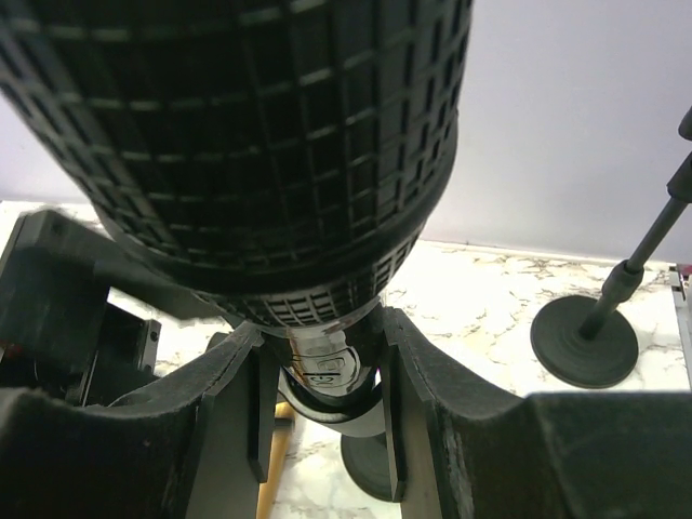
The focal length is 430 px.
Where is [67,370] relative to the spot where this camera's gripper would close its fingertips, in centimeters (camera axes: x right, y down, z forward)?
(-11.8, 2.8, 3.7)

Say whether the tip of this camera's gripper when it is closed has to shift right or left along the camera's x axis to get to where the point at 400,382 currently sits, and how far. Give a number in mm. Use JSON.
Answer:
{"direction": "right", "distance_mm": 17}

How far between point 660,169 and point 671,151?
23 mm

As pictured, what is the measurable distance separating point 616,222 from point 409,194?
0.533 meters

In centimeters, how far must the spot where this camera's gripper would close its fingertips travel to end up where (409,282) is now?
42.4

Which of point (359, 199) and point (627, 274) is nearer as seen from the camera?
point (359, 199)

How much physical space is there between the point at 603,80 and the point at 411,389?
15.90 inches

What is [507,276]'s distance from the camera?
54.7cm

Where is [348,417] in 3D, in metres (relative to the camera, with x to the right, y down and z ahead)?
(0.000, 0.058, 0.156)

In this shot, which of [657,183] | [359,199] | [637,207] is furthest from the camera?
[637,207]

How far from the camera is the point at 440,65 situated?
0.052 metres

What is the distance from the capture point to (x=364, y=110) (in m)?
0.050

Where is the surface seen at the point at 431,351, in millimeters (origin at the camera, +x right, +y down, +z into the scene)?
(19, 21, 99)

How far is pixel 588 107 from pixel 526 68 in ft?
0.240

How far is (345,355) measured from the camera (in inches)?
4.63

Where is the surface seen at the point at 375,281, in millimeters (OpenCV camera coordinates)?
(5, 4, 83)

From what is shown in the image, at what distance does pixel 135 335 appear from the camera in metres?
0.236

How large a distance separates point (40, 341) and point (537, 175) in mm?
469

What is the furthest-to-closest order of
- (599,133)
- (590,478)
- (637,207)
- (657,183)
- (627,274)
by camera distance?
(637,207) → (657,183) → (599,133) → (627,274) → (590,478)

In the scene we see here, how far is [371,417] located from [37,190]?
86.2 cm

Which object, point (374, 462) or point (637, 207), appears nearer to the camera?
point (374, 462)

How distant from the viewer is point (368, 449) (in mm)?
445

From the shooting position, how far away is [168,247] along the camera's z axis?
0.204 feet

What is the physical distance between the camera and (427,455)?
0.203 feet

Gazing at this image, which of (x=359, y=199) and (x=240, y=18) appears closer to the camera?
(x=240, y=18)

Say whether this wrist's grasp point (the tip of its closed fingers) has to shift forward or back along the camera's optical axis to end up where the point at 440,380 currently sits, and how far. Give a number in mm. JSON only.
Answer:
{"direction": "back", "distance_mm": 67}

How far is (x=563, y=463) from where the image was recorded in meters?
0.030
